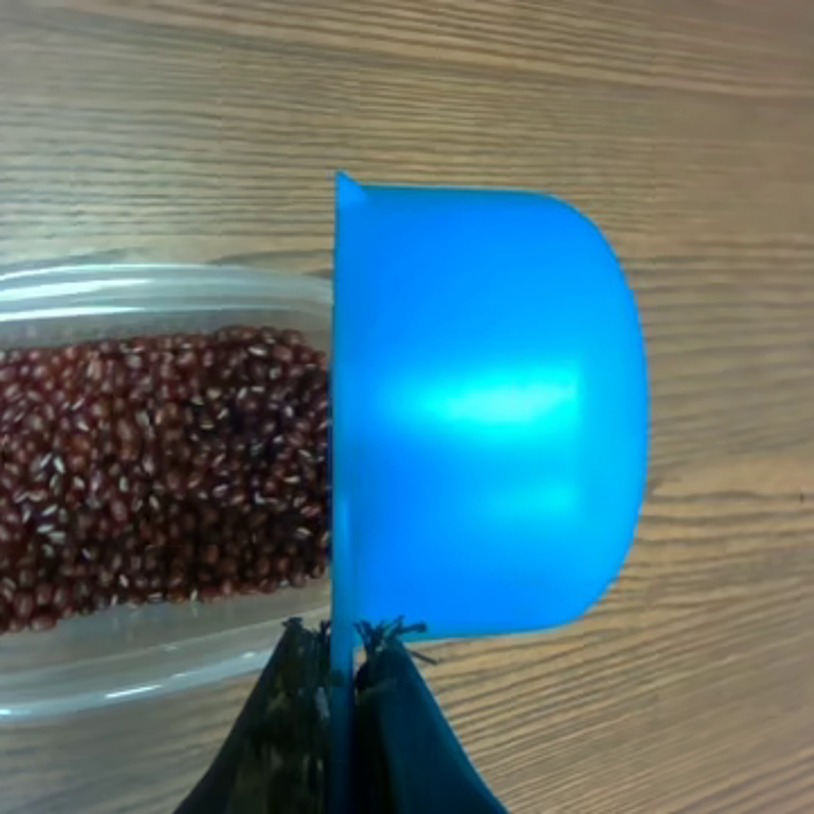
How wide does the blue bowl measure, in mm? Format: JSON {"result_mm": 45}
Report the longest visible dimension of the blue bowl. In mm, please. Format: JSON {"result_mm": 69}
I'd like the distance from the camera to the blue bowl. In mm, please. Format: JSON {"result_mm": 101}
